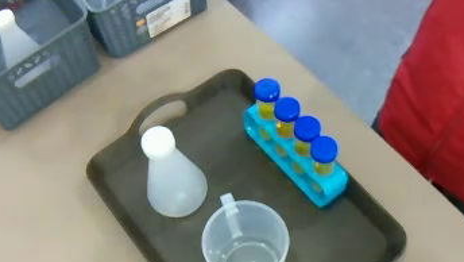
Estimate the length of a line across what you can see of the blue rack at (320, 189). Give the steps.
Actual span ≈ 17.8 cm
Opposite edges: (251, 105), (338, 196)
Span in pixels = √((338 - 251)² + (196 - 105)²) = 126 px
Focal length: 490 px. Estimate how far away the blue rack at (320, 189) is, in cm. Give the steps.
Depth = focal length · actual span / span in pixels = 490 · 17.8 / 126 = 69.2 cm
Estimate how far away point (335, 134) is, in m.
0.735
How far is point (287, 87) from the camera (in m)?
0.771
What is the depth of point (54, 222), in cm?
65.4
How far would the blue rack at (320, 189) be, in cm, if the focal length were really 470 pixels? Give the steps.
Depth = focal length · actual span / span in pixels = 470 · 17.8 / 126 = 66.4 cm
